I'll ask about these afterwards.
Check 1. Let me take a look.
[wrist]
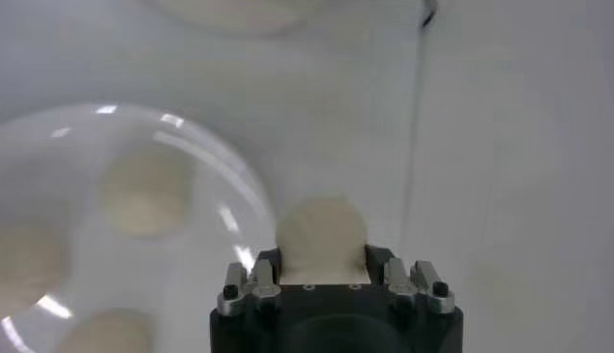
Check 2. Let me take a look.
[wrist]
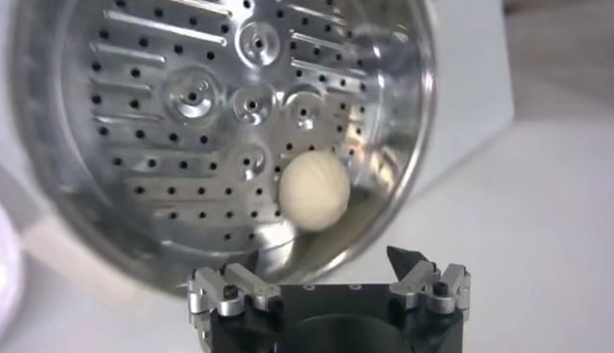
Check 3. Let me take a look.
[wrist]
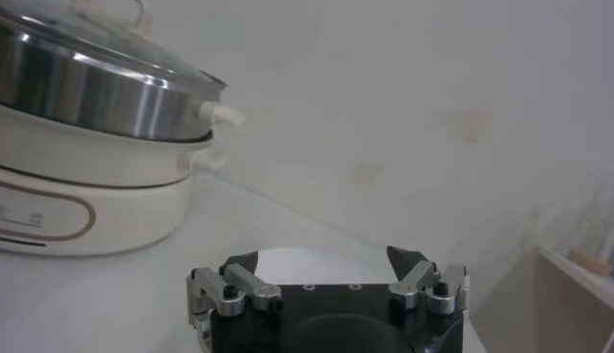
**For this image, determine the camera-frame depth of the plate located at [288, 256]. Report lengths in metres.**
Approximately 0.478 metres

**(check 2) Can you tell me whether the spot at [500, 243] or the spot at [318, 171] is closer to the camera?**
The spot at [318, 171]

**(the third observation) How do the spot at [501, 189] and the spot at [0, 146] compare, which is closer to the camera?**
The spot at [0, 146]

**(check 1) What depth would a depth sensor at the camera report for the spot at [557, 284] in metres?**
Approximately 0.519 metres

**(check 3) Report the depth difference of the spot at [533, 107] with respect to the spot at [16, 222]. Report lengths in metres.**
Approximately 0.309 metres

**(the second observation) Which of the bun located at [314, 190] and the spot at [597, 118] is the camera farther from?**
The spot at [597, 118]

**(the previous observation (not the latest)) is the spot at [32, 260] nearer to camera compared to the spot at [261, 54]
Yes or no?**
No

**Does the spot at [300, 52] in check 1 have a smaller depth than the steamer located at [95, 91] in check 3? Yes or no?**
No

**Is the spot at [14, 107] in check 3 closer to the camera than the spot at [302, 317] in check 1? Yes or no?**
No

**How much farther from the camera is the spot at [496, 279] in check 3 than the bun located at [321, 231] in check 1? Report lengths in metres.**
0.480 metres

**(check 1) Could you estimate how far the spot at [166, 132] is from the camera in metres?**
Approximately 0.304 metres

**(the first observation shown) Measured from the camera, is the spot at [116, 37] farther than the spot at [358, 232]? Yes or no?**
Yes

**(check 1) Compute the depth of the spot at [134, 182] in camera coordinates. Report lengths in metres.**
Approximately 0.298 metres

